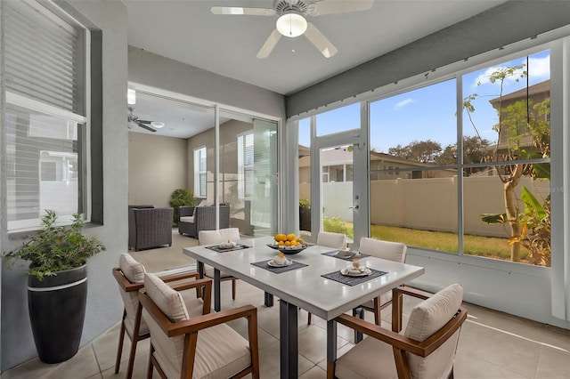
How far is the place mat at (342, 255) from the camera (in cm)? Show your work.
Endpoints: (321, 253), (369, 255)
True size ≈ 39.2 cm
Size in the image = √((369 − 321)² + (255 − 253)²) = 48 px
Focal length ≈ 270 px
Depth = focal length × true size / size in the image = 270 × 39.2 / 48 = 220.5 cm
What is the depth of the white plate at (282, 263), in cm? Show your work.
Endpoints: (267, 262), (292, 263)
True size ≈ 17.7 cm
Size in the image = √((292 − 267)² + (263 − 262)²) = 25 px
Depth = focal length × true size / size in the image = 270 × 17.7 / 25 = 191.2 cm
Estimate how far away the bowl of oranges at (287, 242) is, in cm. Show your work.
Endpoints: (274, 235), (304, 249)
True size ≈ 28.4 cm
Size in the image = √((304 − 274)² + (249 − 235)²) = 33 px
Depth = focal length × true size / size in the image = 270 × 28.4 / 33 = 232.4 cm
